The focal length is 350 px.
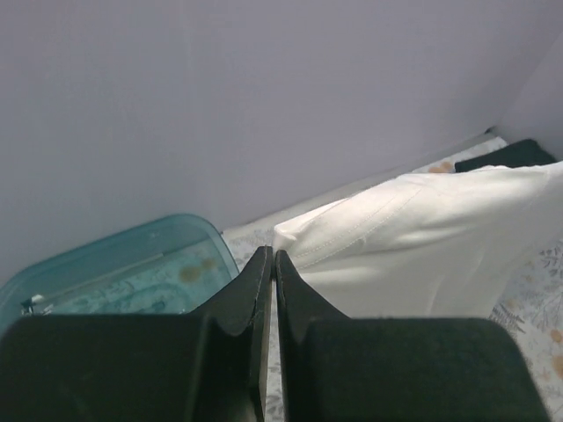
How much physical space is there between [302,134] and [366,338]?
602mm

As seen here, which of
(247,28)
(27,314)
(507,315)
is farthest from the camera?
(507,315)

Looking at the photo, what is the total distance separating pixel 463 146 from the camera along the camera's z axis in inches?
35.17

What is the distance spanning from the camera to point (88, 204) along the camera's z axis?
1.705 ft

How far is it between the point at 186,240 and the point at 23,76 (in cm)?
36.1

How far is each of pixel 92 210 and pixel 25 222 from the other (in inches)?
3.50

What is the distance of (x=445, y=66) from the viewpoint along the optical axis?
2.142ft

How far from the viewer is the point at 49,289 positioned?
582 mm

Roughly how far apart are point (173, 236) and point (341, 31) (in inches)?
17.33

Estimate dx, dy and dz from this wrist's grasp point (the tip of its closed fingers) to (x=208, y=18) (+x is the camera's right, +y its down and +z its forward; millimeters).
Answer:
(-76, -248, 253)

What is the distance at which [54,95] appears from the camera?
0.386 m

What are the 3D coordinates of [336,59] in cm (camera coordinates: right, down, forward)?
(9.5, -23.8, 52.7)

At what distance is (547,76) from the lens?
2.612 ft

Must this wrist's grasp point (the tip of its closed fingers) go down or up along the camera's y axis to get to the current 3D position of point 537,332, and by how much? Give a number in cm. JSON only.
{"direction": "down", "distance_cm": 18.6}

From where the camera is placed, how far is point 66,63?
0.369 meters

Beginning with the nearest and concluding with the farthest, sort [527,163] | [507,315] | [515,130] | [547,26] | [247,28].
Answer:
[247,28] < [507,315] < [547,26] < [527,163] < [515,130]

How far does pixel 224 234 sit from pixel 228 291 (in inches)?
24.14

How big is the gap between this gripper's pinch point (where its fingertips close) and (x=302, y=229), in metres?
0.020

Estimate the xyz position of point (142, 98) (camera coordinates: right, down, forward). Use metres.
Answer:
(-0.169, -0.147, 0.436)

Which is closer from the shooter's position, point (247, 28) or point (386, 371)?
point (386, 371)

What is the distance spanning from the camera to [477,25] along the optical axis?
0.611 m

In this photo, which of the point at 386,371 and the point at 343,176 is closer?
the point at 386,371

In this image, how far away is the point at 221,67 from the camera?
0.453m

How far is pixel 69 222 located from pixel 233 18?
0.383m

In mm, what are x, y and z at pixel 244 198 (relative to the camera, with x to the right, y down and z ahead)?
(-59, -31, 669)

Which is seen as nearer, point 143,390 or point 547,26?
point 143,390

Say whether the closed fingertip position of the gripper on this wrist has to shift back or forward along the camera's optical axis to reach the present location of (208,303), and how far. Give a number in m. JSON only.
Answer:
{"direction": "back", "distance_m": 0.065}
